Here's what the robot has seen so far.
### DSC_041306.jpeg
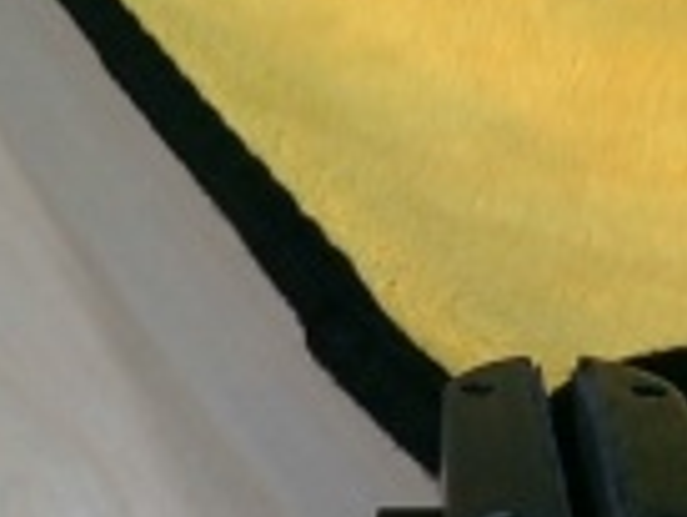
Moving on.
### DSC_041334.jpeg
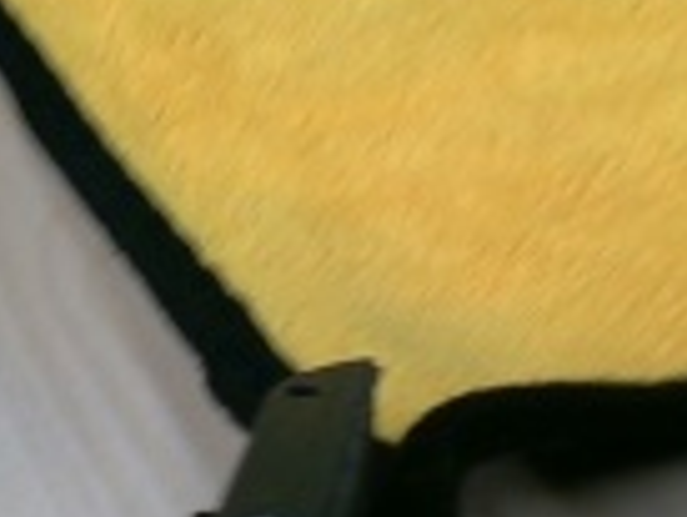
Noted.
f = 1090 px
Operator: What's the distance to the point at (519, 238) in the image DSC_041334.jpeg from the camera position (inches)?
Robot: 6.6 in
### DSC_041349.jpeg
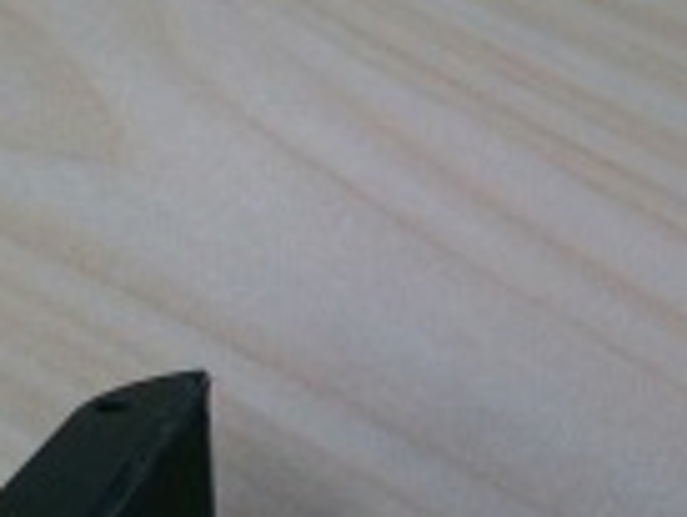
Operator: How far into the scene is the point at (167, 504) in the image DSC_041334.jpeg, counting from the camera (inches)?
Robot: 5.9 in
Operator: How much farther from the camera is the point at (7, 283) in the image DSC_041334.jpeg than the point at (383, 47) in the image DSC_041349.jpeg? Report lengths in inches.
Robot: 1.3 in
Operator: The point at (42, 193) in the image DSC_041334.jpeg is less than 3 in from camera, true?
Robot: no
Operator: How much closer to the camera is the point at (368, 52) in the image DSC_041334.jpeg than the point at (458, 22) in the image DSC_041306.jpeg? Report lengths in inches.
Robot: 1.7 in
